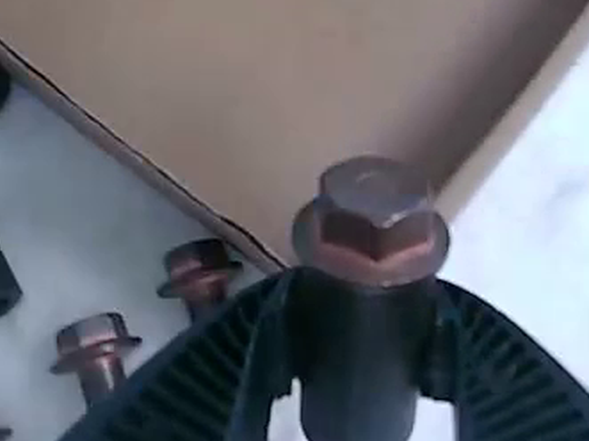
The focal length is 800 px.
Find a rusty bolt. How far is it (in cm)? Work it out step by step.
Location: (372, 228)
Endpoints: (316, 198), (448, 251)
Size in pixels = √((448 − 316)² + (251 − 198)²) = 142 px
Physical size ≈ 2.0 cm
Distance from the camera = focal length × physical size ÷ size in pixels = 800 × 2.0 ÷ 142 = 11.3 cm
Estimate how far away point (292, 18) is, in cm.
22.9
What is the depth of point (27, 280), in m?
0.198
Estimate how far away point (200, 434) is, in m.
0.090
